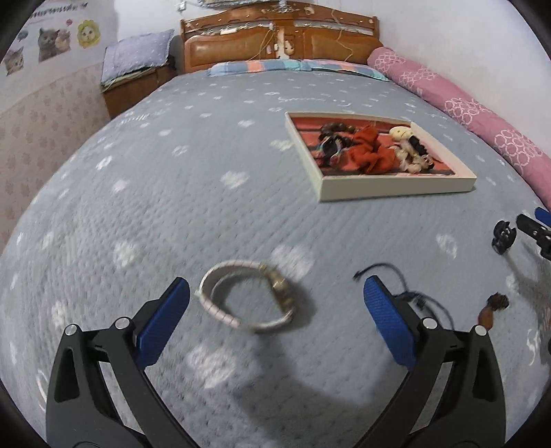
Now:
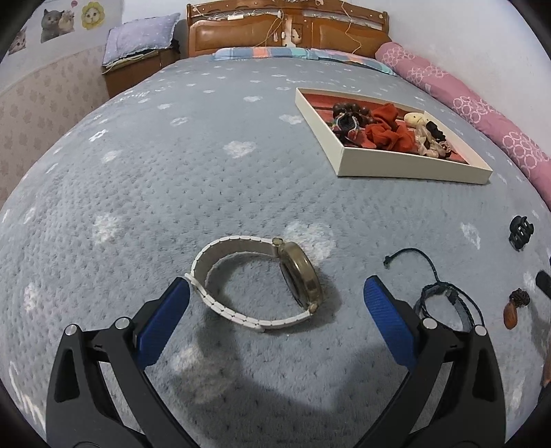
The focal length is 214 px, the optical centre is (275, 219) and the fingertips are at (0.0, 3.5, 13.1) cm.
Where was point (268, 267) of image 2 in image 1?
[259, 283]
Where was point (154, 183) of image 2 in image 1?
[163, 214]
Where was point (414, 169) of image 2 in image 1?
[392, 188]
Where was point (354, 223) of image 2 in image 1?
[331, 244]
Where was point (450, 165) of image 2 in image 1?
[430, 180]
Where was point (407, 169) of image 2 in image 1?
[386, 189]
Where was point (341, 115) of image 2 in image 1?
[325, 139]
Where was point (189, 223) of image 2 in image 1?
[196, 250]
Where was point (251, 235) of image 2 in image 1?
[245, 258]
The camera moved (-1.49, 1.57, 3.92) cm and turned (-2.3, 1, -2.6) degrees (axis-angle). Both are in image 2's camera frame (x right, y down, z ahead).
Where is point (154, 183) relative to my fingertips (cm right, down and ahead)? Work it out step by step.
Same point in image 1: (163, 214)
Lens distortion: too large to triangulate
Depth ≈ 19.6 cm
Right of the camera ≈ -12.7 cm
Down from the camera ≈ -3.7 cm
From the fingertips = (right, down, depth) − fingertips = (-12.7, -3.7, 19.6) − (0.0, 3.5, 13.1) = (-12.7, -7.2, 6.5) cm
Between the fingers? no
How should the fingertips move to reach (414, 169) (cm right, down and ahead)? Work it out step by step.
Same point in image 1: (392, 188)
Lens distortion: too large to triangulate
Depth ≈ 20.9 cm
Right of the camera ≈ 16.4 cm
Down from the camera ≈ -5.9 cm
From the fingertips = (right, down, depth) − fingertips = (16.4, -5.9, 20.9) − (0.0, 3.5, 13.1) = (16.4, -9.4, 7.8) cm
Between the fingers? no
